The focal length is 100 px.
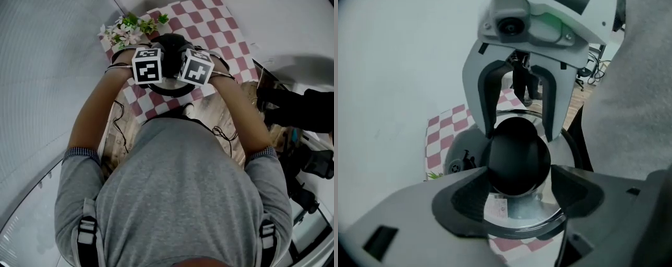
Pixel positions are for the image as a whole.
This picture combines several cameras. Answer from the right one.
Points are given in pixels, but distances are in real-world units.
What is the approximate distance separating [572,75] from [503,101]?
19.94 inches

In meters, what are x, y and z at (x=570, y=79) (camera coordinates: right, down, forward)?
(0.071, -0.058, 0.080)

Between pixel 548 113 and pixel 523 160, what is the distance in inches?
2.70

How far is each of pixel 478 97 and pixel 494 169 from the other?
0.267 ft

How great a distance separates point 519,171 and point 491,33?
134mm

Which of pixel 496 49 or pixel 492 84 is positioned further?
pixel 492 84

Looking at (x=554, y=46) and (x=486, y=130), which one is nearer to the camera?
(x=554, y=46)

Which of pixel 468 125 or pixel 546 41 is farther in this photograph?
pixel 468 125

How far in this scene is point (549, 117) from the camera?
105 millimetres

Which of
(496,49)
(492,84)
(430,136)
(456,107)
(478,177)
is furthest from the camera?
(456,107)

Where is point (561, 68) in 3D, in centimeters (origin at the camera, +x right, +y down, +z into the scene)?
(6.2, -7.2, 7.9)

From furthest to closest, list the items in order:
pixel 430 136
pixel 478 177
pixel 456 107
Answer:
pixel 456 107
pixel 430 136
pixel 478 177

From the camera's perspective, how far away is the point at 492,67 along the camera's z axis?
3.59 inches

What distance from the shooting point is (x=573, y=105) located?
1.583m

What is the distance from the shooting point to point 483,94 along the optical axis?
10.6 cm

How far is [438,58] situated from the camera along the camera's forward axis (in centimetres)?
43.8

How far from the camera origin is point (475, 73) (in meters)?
0.097

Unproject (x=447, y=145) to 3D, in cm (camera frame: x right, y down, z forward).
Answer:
(-28.4, 6.4, 44.8)

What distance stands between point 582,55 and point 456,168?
165mm

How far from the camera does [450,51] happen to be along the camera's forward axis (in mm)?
475

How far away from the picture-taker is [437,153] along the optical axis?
431 mm

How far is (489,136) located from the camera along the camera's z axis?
12.9 cm

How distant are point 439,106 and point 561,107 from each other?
0.746 metres
